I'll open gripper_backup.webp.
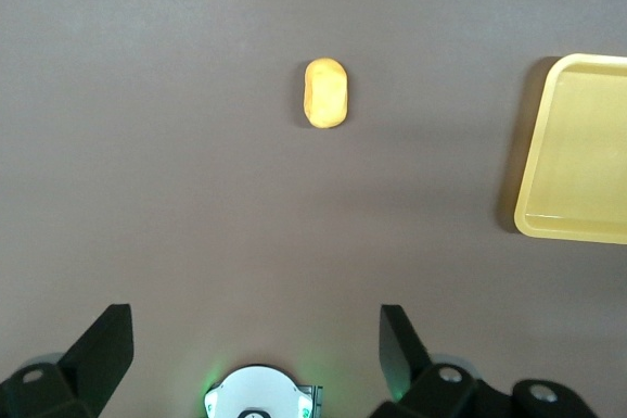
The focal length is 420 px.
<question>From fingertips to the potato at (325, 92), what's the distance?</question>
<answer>0.426 meters</answer>
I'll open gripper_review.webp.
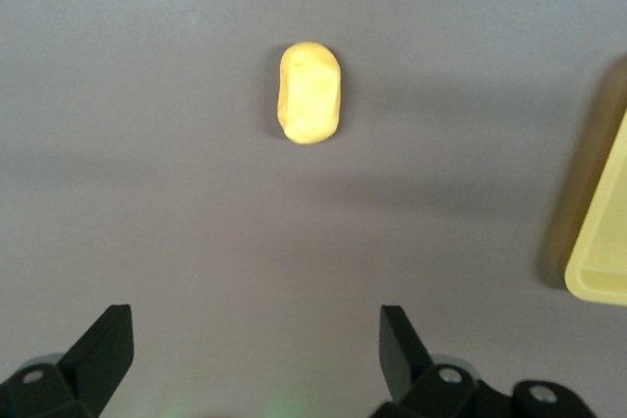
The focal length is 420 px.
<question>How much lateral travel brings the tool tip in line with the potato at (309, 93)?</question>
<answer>Right by 0.033 meters</answer>
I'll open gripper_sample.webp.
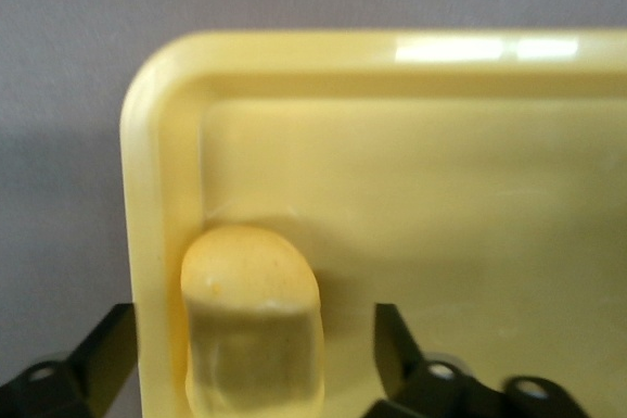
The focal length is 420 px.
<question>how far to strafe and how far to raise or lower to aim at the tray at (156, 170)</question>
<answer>Left by 0.043 meters, up by 0.062 meters</answer>
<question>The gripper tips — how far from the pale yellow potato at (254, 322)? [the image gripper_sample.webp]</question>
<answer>0.006 meters</answer>
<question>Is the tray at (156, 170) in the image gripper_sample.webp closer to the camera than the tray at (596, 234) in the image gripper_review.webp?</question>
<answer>Yes</answer>
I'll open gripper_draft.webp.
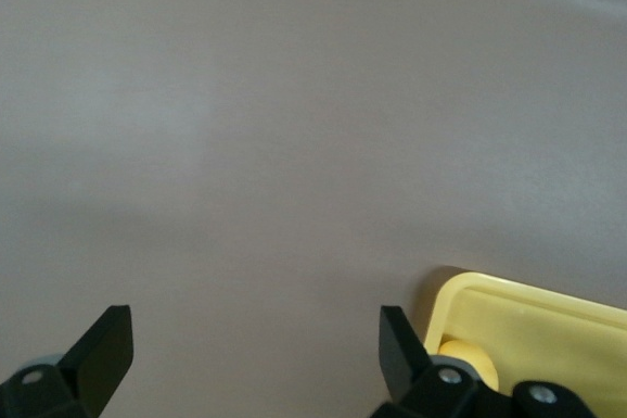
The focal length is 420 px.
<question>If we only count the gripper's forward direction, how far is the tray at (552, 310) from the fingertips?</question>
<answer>0.260 meters</answer>
